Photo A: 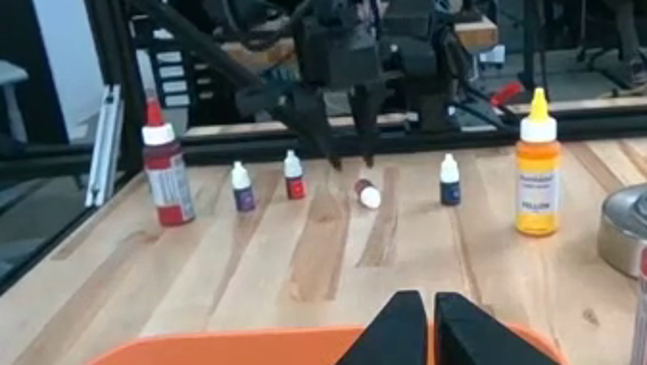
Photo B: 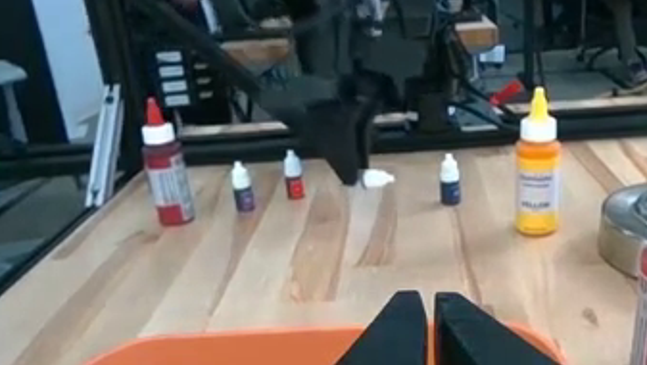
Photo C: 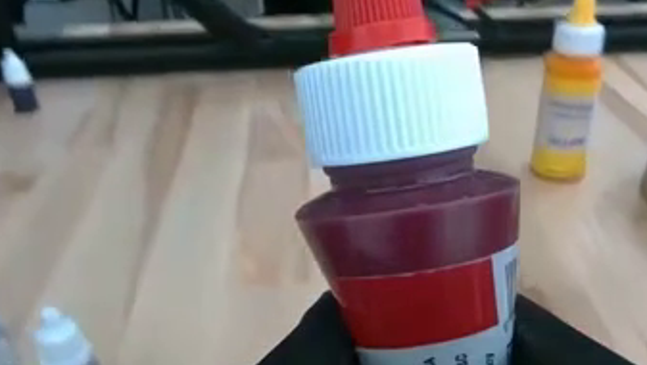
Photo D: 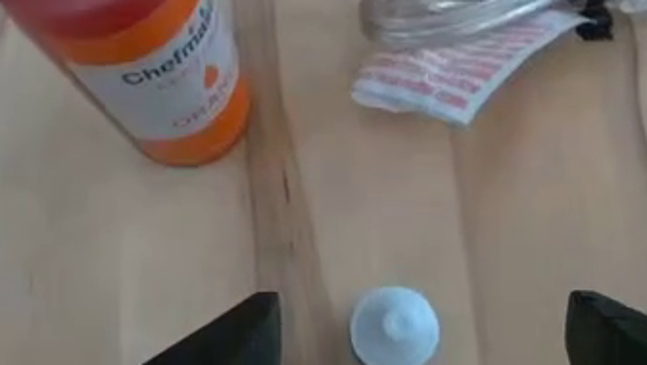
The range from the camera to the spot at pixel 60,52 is 11.1 centimetres.
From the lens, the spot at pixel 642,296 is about 15.3 centimetres away.
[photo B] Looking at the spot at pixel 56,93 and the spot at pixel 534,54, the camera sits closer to the spot at pixel 56,93.
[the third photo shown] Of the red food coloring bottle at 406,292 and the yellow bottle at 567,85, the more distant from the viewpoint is the yellow bottle.
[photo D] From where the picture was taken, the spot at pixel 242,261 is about 16.1 centimetres away.
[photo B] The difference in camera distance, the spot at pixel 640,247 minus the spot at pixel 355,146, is -13.9 centimetres.
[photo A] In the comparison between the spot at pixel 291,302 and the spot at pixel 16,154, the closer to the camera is the spot at pixel 291,302.
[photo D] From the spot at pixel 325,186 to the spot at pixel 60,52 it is 7.5 centimetres.
